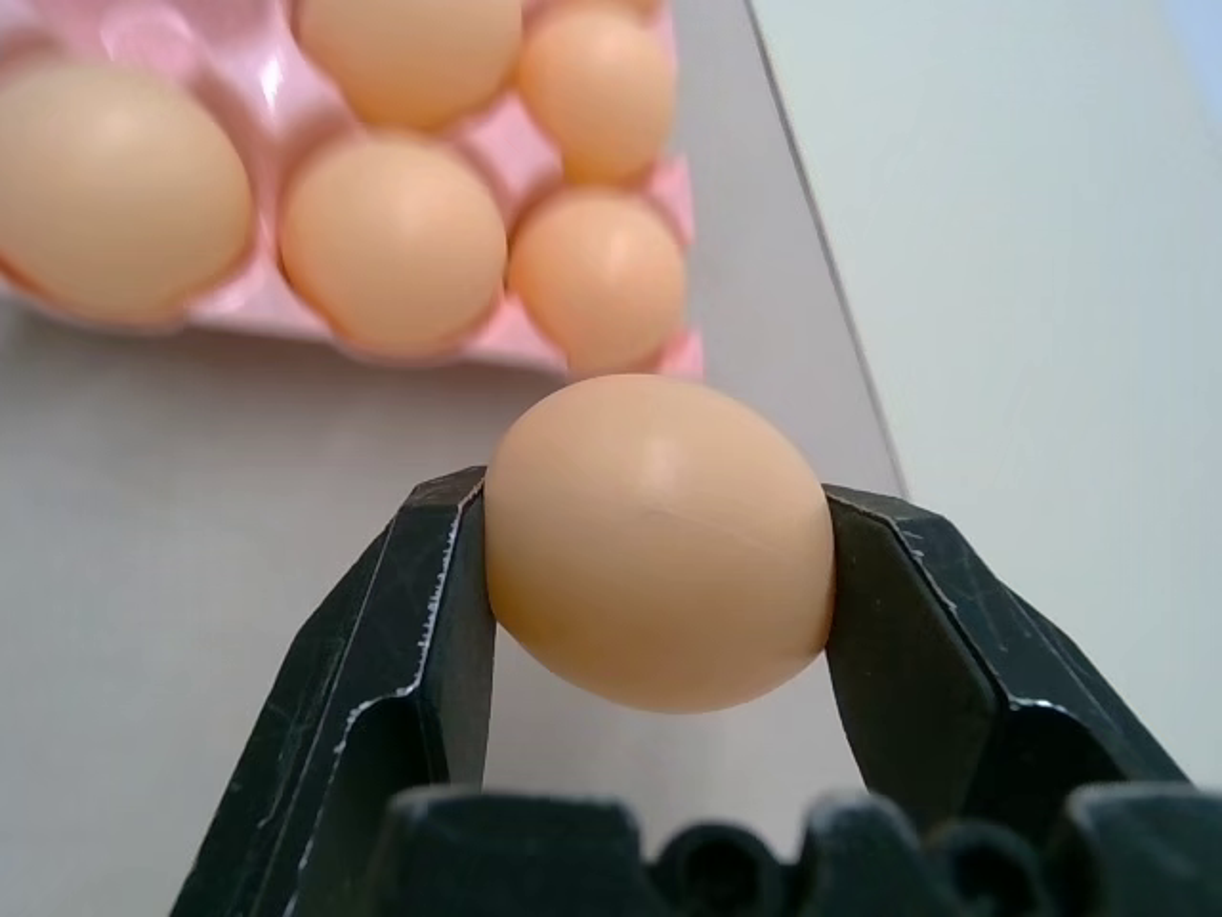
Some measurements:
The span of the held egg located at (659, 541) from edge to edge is 4 cm.
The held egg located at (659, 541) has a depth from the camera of 8 cm.
